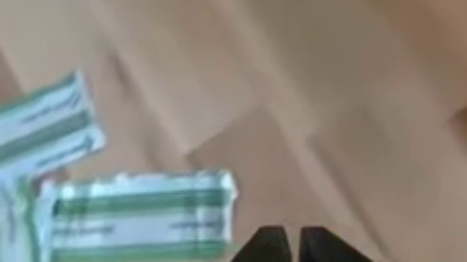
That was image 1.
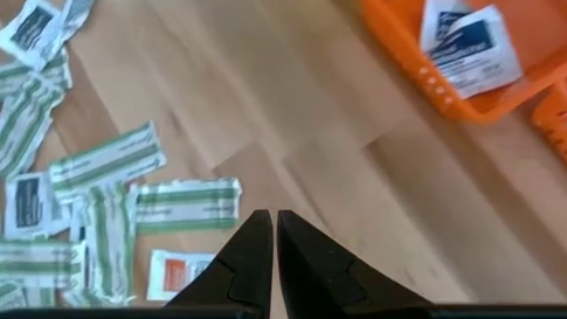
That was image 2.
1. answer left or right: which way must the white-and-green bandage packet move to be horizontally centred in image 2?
Right.
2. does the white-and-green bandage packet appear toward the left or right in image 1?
Left.
